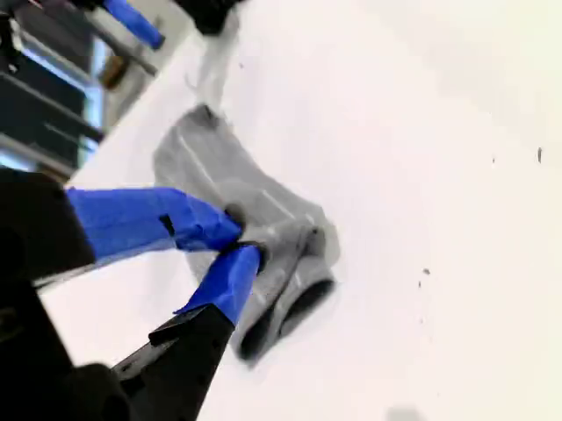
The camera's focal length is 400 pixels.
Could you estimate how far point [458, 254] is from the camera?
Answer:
22.5 cm from the camera.
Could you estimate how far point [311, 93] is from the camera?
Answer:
37.8 cm from the camera.
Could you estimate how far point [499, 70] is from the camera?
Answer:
25.0 cm from the camera.
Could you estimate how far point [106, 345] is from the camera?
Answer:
45.1 cm from the camera.
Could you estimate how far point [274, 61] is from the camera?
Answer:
44.6 cm from the camera.
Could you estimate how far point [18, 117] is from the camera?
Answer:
245.5 cm from the camera.
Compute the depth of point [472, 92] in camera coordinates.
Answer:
I'd say 25.7 cm.
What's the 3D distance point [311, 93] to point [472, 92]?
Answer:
15.8 cm or so.
